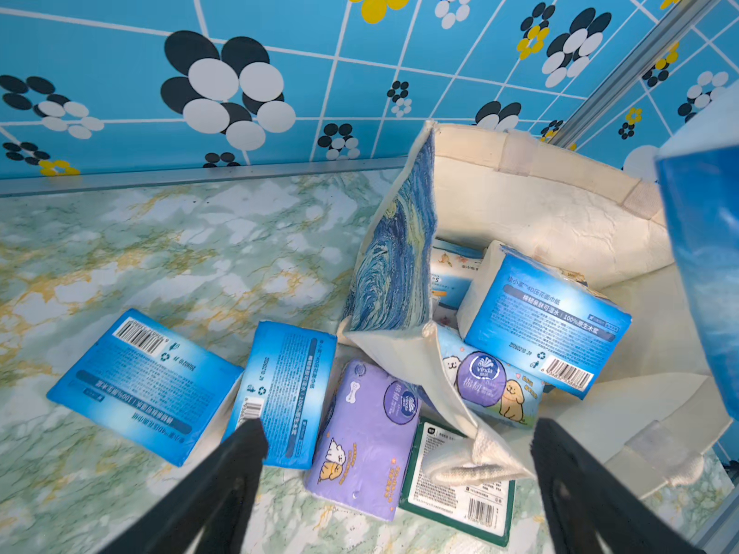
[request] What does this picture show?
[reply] Small packs lie in and around an open cloth bag on a marble-patterned surface, with a gripper's dark fingers at the bottom edge.
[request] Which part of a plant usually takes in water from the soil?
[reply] The roots
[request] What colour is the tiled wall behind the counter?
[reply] The tiled wall is mainly blue.
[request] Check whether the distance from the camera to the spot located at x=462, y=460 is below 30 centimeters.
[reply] Yep.
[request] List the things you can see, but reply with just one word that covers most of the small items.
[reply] Packs
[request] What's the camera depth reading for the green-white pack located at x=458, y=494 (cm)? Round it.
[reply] 36 centimeters.
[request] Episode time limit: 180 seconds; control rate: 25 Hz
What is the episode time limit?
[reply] The episode time limit is 180 seconds.
